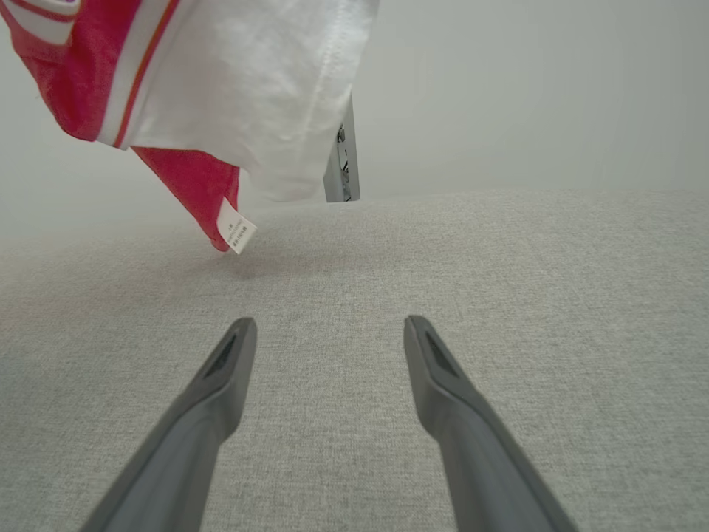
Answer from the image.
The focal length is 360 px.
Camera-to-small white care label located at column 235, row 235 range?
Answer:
Approx. 22.4 cm
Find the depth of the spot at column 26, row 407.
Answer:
Approx. 18.5 cm
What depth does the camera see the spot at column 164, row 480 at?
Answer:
Approx. 5.5 cm
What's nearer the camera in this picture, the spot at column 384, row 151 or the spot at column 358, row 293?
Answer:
The spot at column 358, row 293
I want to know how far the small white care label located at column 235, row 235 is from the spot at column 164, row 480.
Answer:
Approx. 18.3 cm
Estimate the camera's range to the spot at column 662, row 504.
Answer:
Approx. 13.4 cm
